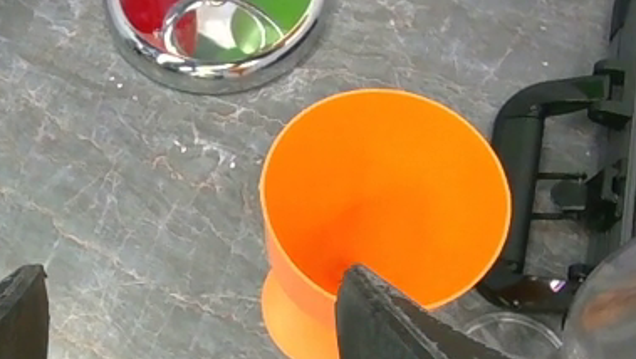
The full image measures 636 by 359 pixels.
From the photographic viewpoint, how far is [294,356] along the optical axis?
39.1 cm

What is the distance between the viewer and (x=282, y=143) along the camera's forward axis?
10.35 inches

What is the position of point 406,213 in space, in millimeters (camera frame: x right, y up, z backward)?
(37, -15, -322)

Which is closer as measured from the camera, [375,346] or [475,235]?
[375,346]

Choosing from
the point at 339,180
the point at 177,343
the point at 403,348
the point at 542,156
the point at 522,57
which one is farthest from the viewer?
the point at 522,57

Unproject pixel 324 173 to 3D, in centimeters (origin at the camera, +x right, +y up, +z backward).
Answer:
(0.1, 0.2, -29.7)

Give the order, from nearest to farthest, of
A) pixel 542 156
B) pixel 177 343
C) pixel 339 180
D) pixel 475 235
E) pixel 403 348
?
pixel 403 348, pixel 475 235, pixel 339 180, pixel 177 343, pixel 542 156

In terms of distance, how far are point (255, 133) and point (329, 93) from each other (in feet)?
0.175

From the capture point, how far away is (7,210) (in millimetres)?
406

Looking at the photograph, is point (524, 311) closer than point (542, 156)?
Yes

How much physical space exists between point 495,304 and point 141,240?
197 millimetres

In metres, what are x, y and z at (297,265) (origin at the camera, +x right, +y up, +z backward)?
(-0.008, -0.029, -0.245)

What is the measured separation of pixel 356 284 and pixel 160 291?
28.5 centimetres

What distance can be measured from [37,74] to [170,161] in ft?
0.350

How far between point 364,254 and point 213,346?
10.3cm

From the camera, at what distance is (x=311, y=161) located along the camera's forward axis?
285 mm

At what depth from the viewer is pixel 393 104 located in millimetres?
274

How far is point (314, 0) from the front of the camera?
0.460 meters

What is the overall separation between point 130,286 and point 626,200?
0.859 feet

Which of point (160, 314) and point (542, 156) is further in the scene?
point (542, 156)

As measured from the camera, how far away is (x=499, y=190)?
264 millimetres

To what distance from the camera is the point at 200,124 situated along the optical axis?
44.0cm

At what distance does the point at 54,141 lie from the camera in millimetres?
426
